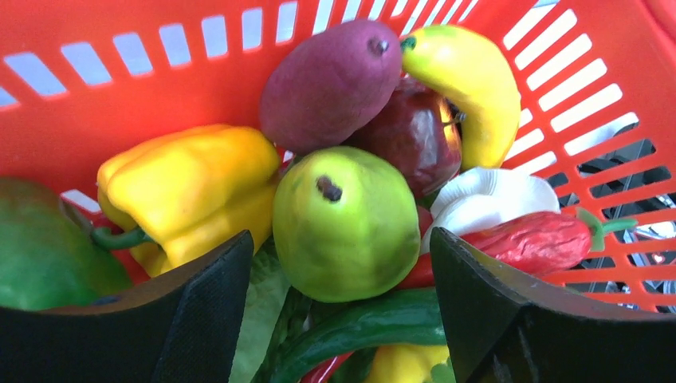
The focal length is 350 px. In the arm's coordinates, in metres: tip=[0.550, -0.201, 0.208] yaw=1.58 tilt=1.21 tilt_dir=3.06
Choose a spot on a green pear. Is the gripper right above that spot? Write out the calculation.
Green pear: at (346, 231)
Spot straight below the gripper: (343, 236)
Offset right in the image ≈ -0.005 m
Offset up in the image ≈ -0.003 m
Image right, in the arm's axes = (cos(yaw), sin(yaw)) = (cos(1.58), sin(1.58)) = (-0.009, 1.000)
Image up, in the arm's axes = (-sin(yaw), cos(yaw)) = (-1.000, -0.009)
Move = offset right × image right + offset up × image up = -0.005 × (-0.009, 1.000) + (-0.003) × (-1.000, -0.009) = (0.003, -0.005) m
New position = tip + move = (0.550, -0.201) + (0.003, -0.005) = (0.553, -0.206) m
Length of the move = √(0.003² + (-0.005)²) = 0.006 m
Lined up (within 0.02 m)? 0.006 < 0.02, so yes
